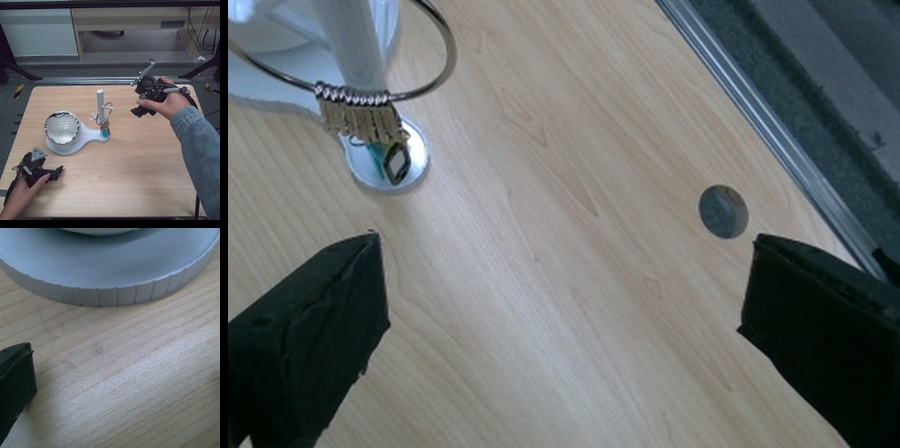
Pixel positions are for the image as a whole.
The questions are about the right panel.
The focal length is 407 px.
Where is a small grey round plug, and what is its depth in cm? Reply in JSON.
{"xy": [723, 211], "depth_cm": 36.2}
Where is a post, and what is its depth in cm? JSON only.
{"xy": [354, 43], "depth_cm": 16.7}
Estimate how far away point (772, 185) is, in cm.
37.5
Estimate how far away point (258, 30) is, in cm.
24.7
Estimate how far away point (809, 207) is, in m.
0.38
